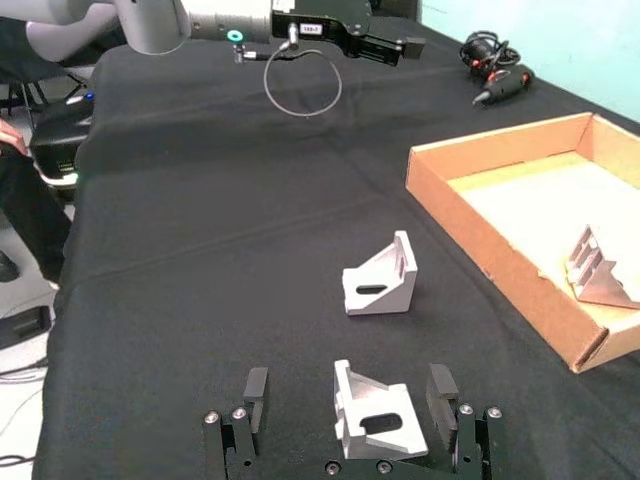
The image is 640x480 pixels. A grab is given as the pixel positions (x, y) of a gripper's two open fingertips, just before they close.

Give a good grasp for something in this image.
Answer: [[387, 241], [391, 338]]

